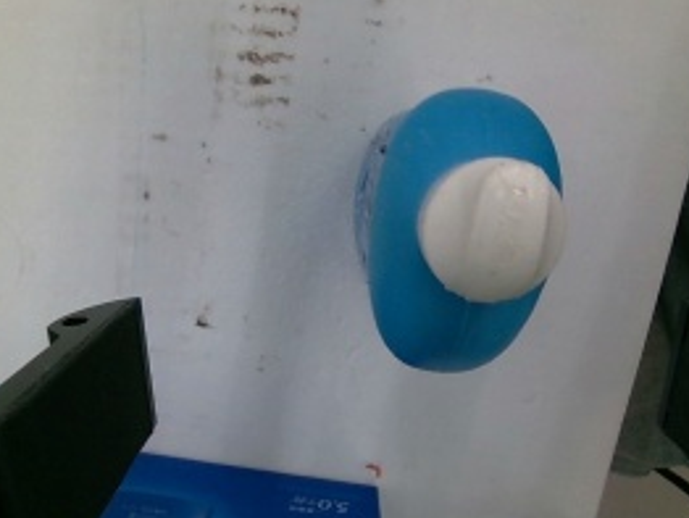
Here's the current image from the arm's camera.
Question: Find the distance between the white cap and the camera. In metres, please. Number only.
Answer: 0.119

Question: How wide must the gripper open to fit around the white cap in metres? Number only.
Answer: 0.031

